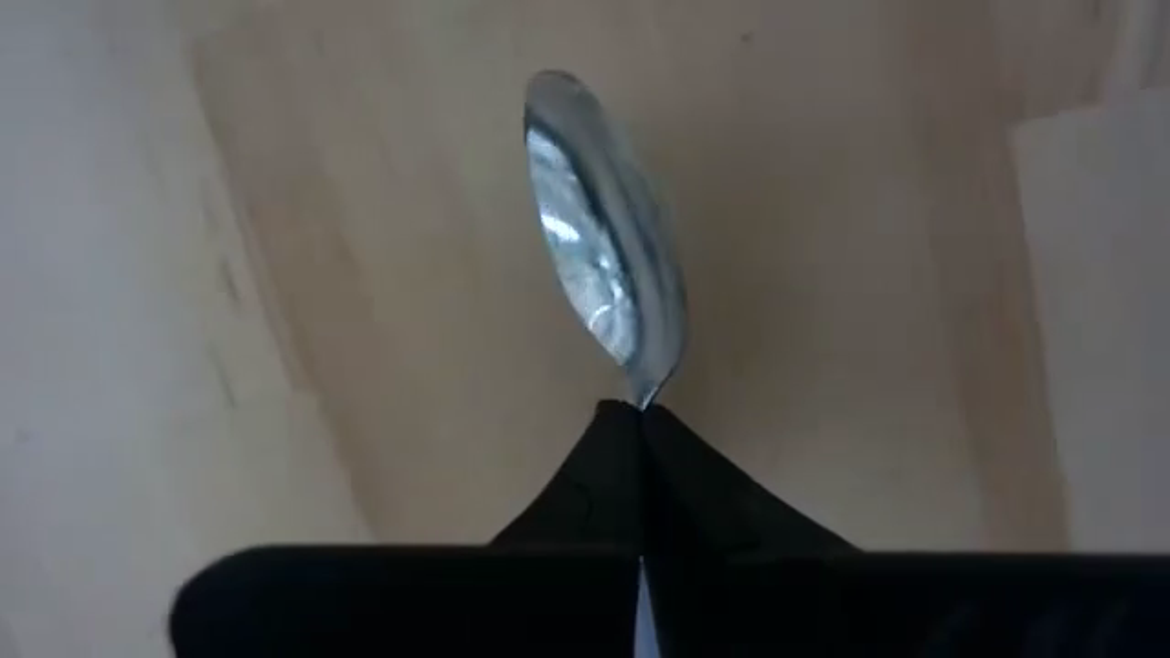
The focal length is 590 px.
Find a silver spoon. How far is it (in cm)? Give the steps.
Pixel: (604, 238)
Endpoints: (541, 72), (665, 382)
Size in the image = sqrt((665 - 541)^2 + (382 - 72)^2) = 334 px
Real size: about 5.7 cm
Distance from the camera = focal length * real size / size in the image = 590 * 5.7 / 334 = 10.1 cm
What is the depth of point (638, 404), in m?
0.109
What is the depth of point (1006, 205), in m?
0.096
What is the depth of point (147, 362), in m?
0.125
